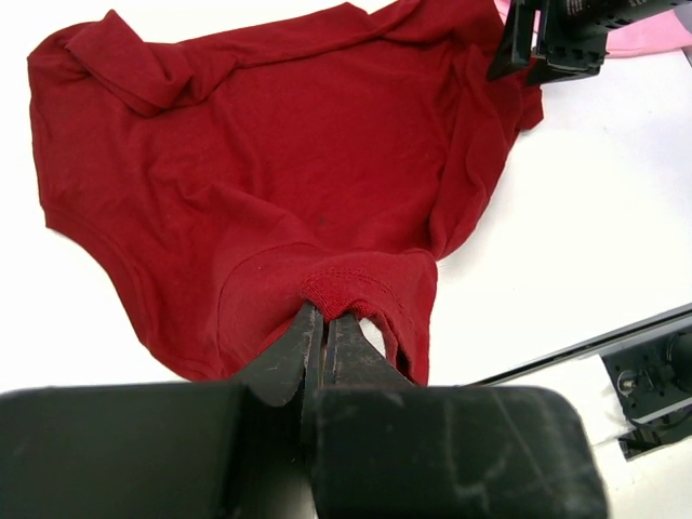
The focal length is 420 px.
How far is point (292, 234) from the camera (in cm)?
39.2
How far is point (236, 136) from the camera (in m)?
0.454
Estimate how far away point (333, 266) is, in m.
0.154
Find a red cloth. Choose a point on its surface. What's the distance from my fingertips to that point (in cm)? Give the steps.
Where the fingertips would meet: at (332, 311), depth: about 14.9 cm
Red cloth: at (243, 173), depth: about 44.8 cm
Forward = object depth - fingertip depth = 44.8 - 14.9 = 29.9 cm
Right of the fingertips: about -10.6 cm
Down from the fingertips: about -11.4 cm
Total distance = sqrt(forward^2 + right^2 + down^2) = sqrt(29.9^2 + (-10.6)^2 + (-11.4)^2) = 33.7 cm
